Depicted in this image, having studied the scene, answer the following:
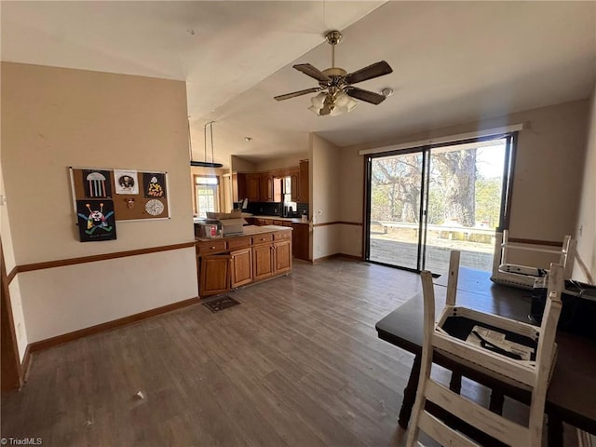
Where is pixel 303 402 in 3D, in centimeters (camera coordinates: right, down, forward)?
(4, 126, 173)

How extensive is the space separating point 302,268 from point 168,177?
2927 mm

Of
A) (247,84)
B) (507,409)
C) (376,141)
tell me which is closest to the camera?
(507,409)

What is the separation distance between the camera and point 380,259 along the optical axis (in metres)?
5.15

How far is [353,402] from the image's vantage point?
172cm

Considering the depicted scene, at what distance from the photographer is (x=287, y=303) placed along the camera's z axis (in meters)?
3.31

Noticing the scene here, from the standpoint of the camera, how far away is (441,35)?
227 centimetres

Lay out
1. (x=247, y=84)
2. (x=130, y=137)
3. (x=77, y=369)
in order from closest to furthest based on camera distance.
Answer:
1. (x=77, y=369)
2. (x=130, y=137)
3. (x=247, y=84)

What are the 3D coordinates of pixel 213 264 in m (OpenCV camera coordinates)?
(-1.17, 0.56, 3.44)

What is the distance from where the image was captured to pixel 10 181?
2141 millimetres

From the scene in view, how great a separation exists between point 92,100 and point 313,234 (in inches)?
152

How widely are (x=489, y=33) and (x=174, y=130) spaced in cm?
328

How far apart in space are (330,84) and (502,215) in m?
3.30

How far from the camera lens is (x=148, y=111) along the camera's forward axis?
274cm

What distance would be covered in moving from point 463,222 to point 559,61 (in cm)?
229

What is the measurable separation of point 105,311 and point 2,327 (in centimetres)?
83

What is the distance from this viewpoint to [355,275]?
443 cm

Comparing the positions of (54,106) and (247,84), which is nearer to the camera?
(54,106)

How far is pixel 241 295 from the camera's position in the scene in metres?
3.58

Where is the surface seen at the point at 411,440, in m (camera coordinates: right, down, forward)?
(0.52, 0.99, 1.13)

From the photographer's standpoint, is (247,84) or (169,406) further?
(247,84)

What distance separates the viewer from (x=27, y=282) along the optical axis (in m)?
2.24

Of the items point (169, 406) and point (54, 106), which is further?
point (54, 106)
